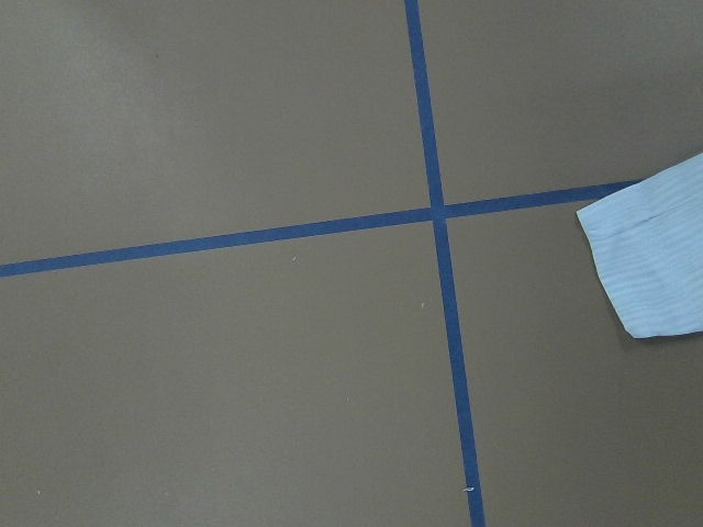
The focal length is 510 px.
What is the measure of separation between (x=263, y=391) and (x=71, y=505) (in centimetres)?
17.9

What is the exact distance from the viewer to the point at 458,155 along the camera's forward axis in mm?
382

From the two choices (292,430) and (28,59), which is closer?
(292,430)

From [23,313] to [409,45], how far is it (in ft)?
1.232

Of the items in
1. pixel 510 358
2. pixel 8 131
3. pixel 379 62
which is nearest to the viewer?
pixel 510 358

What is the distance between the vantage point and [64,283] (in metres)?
0.413

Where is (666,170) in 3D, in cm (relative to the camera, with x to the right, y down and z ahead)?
(22.3, -6.8, 36.1)

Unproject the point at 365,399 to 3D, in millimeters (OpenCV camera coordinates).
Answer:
(10, 99, 381)

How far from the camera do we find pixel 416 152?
0.386 meters

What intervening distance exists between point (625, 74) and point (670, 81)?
3.2cm

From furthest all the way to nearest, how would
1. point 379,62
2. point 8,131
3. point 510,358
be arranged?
1. point 8,131
2. point 379,62
3. point 510,358

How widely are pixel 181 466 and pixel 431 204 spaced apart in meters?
0.277

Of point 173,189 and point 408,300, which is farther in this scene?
point 173,189

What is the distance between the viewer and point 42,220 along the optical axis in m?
0.419

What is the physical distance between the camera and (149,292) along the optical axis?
405 mm

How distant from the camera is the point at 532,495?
36.4 centimetres

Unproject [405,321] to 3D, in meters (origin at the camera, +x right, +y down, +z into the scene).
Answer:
(0.040, 0.041, 0.380)

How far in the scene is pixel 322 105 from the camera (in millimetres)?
397

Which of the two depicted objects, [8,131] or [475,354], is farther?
[8,131]

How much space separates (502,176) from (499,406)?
6.63 inches

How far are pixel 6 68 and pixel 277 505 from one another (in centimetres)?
42.5

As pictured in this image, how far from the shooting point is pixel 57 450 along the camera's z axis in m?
0.405

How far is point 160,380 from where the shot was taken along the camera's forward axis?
40.0 cm
